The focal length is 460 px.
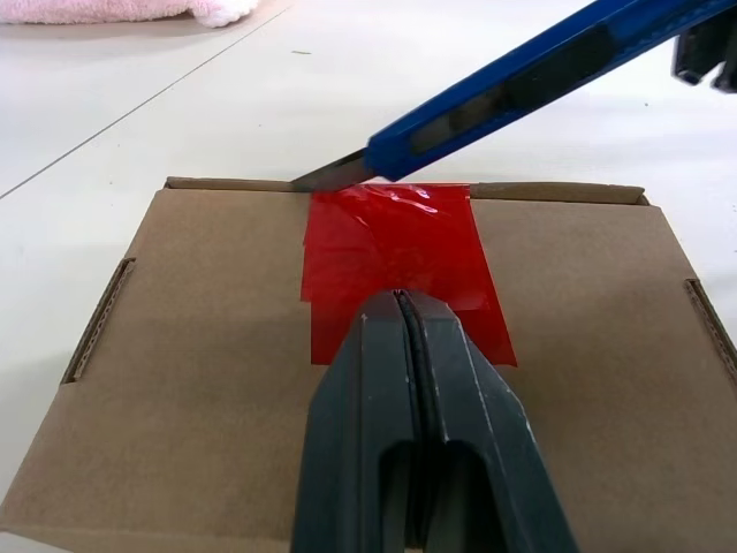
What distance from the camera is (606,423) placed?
0.298 feet

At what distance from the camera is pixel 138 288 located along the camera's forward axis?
0.115 m

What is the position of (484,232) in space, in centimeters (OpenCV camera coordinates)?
(3.3, -1.3, 12.6)

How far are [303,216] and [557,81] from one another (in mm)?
72

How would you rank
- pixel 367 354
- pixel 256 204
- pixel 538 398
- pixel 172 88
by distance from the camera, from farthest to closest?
pixel 172 88
pixel 256 204
pixel 538 398
pixel 367 354

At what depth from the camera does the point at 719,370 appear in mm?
99

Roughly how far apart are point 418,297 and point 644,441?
54mm

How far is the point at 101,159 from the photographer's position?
226 mm

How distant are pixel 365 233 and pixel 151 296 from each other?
0.189 ft

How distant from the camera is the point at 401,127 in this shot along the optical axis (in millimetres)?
108

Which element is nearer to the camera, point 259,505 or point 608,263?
point 259,505

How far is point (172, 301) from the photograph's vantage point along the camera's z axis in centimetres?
11.2

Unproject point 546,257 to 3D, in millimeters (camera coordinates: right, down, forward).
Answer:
(48, -5, 121)

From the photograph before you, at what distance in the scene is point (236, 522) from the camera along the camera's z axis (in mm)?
78

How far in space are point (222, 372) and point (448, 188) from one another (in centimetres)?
8.2

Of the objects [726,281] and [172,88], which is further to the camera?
[172,88]

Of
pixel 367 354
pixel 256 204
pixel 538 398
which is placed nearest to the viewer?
pixel 367 354

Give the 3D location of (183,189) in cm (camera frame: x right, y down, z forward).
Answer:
(-5.7, -2.7, 14.0)

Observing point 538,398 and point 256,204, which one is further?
point 256,204

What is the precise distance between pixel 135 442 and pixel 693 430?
112 mm

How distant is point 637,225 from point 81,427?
0.148 m

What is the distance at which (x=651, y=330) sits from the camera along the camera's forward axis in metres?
0.106

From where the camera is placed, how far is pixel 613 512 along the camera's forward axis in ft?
0.265
